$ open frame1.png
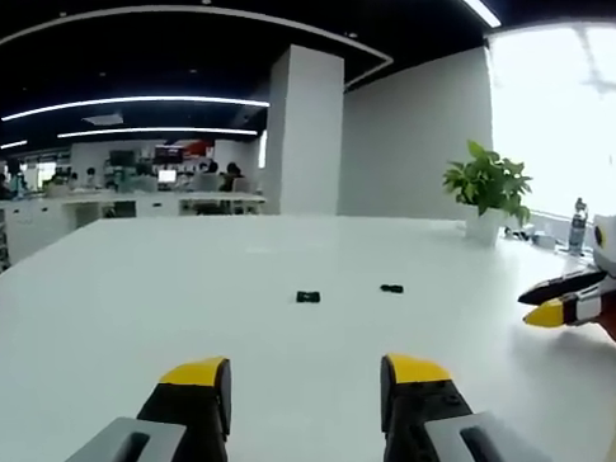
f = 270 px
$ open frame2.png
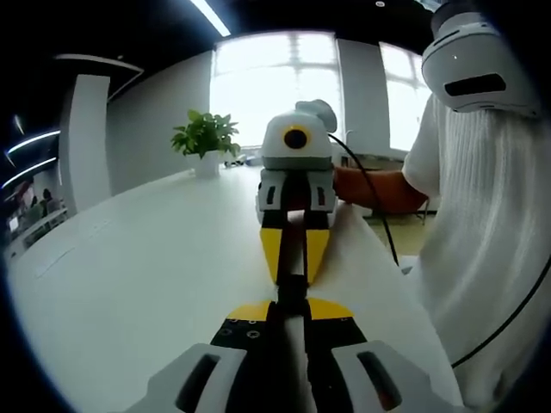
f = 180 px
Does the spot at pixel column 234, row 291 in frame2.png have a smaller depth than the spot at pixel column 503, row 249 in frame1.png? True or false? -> true
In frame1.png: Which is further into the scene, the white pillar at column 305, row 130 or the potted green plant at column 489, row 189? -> white pillar
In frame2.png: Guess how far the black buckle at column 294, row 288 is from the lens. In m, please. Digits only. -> 0.14
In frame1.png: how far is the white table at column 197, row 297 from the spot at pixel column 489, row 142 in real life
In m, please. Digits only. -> 2.53
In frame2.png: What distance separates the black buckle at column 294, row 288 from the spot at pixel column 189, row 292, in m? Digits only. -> 0.09
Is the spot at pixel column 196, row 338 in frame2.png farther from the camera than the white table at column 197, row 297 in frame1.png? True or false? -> false
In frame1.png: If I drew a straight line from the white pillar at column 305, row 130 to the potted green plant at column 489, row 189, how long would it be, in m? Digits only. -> 2.19
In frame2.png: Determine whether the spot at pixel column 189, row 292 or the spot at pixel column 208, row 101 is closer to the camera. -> spot at pixel column 189, row 292
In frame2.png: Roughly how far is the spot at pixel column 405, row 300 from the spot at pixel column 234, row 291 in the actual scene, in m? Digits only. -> 0.15
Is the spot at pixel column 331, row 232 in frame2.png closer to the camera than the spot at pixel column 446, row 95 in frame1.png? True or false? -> true
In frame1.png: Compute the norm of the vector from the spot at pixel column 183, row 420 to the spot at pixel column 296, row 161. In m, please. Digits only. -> 2.75
